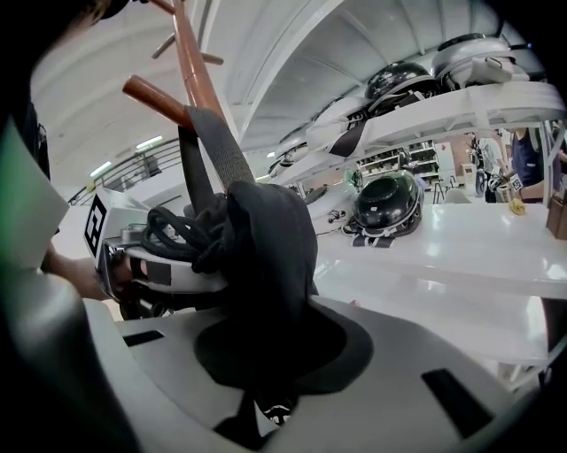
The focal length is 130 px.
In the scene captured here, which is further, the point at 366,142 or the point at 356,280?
the point at 356,280

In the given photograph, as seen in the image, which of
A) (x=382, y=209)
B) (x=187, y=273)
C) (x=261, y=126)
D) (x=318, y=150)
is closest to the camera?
(x=187, y=273)

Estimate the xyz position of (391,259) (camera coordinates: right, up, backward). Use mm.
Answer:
(383, -114, -409)

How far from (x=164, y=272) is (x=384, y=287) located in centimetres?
51.8

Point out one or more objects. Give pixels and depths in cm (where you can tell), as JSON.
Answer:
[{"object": "black helmet", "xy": [389, 199], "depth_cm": 47.3}, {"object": "white worktop", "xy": [461, 240]}]

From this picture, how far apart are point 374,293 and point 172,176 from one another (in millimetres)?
4788

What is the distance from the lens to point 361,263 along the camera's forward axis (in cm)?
48.6

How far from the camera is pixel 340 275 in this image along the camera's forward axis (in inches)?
19.45

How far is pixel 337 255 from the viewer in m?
0.608

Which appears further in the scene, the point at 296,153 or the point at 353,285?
the point at 296,153

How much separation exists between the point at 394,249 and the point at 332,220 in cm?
38.2

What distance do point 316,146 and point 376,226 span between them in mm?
407

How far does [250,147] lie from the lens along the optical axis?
3.622 ft

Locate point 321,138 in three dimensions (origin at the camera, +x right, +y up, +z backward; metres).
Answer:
(0.104, 0.264, -0.344)

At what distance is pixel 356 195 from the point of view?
2.692 feet

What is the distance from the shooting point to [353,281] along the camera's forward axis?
44.0cm

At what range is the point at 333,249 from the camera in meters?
0.663

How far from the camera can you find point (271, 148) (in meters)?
1.393
